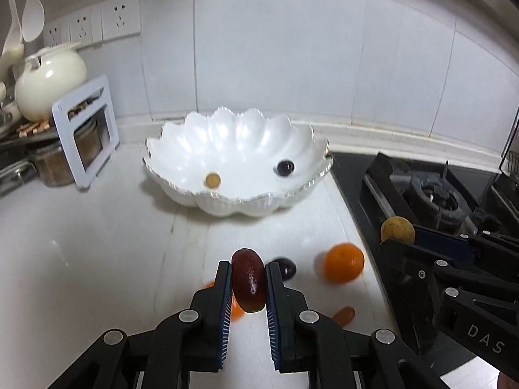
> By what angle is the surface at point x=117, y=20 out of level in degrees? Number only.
90
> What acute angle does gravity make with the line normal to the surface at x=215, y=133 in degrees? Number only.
46
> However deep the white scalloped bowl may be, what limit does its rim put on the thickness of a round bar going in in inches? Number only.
10.6
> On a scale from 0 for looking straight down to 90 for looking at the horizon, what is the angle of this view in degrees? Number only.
52
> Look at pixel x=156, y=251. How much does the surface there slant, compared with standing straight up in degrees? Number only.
90
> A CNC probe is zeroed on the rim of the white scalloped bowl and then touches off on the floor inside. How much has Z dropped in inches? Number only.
2.4
